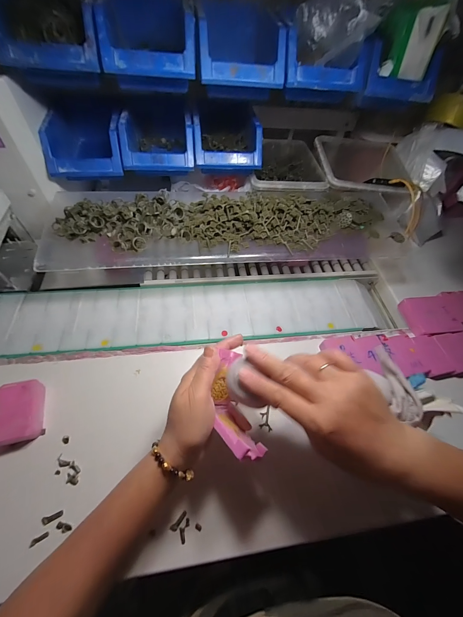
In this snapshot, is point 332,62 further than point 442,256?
No

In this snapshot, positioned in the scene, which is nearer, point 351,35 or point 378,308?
point 351,35

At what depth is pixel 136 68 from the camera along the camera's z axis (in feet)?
1.124

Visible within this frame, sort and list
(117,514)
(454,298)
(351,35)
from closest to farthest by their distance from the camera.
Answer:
(117,514) < (351,35) < (454,298)

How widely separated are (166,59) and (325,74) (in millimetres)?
236

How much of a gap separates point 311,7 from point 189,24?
0.169 metres

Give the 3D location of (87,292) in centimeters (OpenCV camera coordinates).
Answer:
(-25.5, -2.9, 44.5)

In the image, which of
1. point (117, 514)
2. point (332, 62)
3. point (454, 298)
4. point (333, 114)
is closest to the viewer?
point (117, 514)

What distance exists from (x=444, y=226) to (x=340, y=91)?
494 mm

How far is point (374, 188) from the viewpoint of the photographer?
0.516 meters

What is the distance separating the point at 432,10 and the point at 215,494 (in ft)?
2.318

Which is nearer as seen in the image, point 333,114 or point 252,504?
point 252,504

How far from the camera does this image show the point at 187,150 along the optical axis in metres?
0.444

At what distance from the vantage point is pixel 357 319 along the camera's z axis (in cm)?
46.2

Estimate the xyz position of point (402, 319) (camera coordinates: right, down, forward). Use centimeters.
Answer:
(33.9, 2.3, 49.9)

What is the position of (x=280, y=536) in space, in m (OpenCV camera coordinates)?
(0.057, 0.267, 0.294)

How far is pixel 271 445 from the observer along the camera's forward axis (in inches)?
13.29

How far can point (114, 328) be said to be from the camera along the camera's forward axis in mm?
413

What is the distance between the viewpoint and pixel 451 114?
492 mm

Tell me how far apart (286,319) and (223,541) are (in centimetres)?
31.4

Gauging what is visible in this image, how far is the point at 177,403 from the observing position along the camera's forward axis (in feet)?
0.839

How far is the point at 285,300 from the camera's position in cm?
47.1

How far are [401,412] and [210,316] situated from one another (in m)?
0.295
